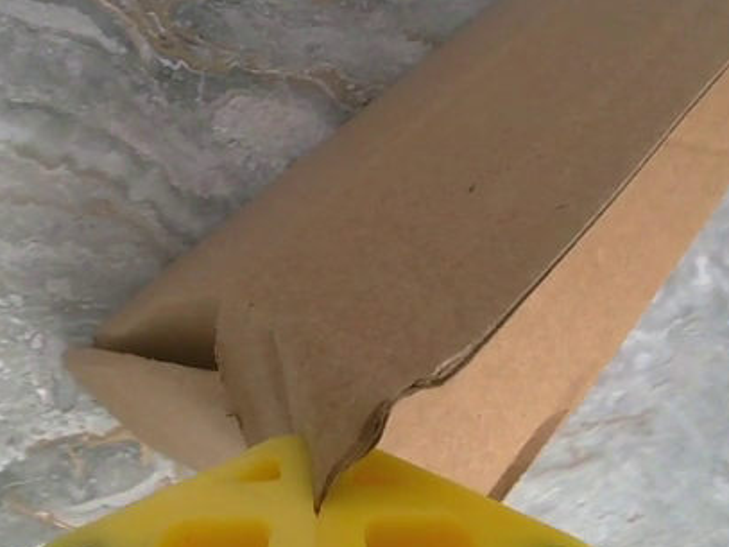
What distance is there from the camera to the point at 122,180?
270 millimetres

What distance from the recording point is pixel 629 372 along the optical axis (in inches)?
15.49

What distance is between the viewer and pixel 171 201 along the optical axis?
279 millimetres

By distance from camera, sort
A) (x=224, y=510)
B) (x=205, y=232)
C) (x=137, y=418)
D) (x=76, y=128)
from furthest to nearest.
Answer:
(x=205, y=232) > (x=76, y=128) > (x=137, y=418) > (x=224, y=510)

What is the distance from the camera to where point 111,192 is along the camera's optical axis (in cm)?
26.8

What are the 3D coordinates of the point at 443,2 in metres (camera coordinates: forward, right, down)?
(0.350, 0.040, -0.137)

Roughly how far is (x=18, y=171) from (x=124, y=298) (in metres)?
0.06

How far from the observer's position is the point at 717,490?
419 mm

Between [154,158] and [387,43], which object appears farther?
[387,43]

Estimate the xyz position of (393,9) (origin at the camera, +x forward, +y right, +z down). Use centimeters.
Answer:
(33.5, 1.4, -12.8)

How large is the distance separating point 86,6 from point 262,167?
9.7 centimetres

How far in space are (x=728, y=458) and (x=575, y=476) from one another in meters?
0.12

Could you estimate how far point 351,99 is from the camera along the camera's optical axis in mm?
321

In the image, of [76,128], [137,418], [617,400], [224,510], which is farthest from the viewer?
[617,400]

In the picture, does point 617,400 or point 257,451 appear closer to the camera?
point 257,451

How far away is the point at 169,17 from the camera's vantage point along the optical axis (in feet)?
0.92

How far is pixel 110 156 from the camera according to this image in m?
0.27

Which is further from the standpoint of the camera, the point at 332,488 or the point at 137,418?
the point at 137,418

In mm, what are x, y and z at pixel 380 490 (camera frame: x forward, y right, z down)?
(77, 2, 23)

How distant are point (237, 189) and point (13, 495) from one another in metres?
0.14

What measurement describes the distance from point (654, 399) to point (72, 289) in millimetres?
309

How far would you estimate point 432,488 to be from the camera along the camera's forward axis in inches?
3.05

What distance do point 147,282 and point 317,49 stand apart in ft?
0.43
